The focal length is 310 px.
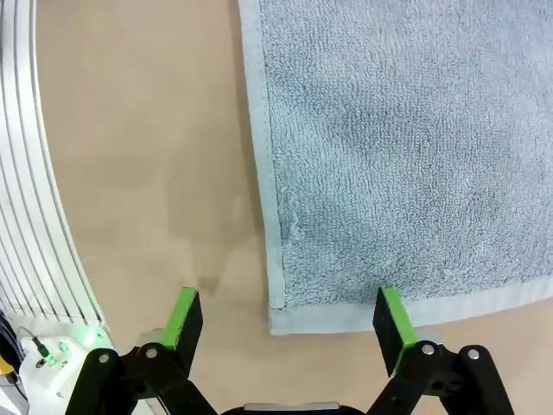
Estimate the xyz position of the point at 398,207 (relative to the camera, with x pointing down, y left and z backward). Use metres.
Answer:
(-0.002, -0.053, -0.130)

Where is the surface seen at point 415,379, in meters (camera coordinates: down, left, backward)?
(0.051, -0.042, -0.080)

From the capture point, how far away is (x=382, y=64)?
109 mm

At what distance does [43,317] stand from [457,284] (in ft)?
1.666

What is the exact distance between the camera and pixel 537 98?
106 mm

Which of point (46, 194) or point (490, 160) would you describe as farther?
point (46, 194)

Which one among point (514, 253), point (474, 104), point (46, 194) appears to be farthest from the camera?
point (46, 194)

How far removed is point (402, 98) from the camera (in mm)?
114

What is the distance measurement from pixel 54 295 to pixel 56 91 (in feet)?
1.135

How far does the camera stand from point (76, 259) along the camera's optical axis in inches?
12.38

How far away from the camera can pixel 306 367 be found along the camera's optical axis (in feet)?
0.553

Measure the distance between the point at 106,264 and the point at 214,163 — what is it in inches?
3.32

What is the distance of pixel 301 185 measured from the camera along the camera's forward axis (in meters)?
0.129

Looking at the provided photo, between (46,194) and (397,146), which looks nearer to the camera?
(397,146)

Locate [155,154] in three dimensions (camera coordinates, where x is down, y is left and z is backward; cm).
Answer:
(-2.6, 5.3, -12.8)

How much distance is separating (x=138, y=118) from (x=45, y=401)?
404 millimetres

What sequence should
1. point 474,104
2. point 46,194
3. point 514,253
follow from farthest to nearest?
point 46,194 > point 514,253 > point 474,104

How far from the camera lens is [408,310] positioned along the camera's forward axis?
0.493 feet

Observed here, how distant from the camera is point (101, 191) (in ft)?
0.444

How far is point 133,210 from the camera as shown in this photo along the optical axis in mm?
138

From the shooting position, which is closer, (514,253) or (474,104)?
(474,104)

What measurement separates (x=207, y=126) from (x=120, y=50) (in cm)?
5.4

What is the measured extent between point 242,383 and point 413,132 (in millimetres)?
172
